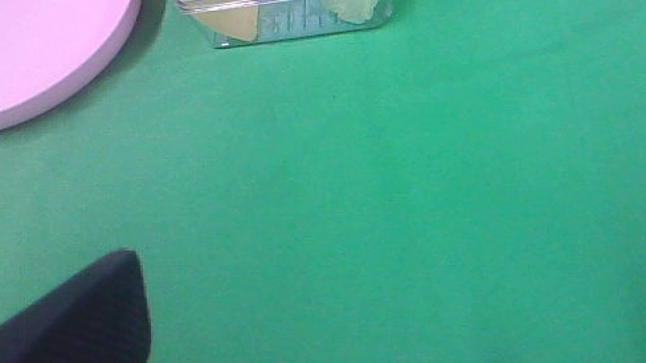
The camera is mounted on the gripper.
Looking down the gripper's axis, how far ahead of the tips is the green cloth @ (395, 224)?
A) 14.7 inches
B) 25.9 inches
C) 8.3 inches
C) 8.3 inches

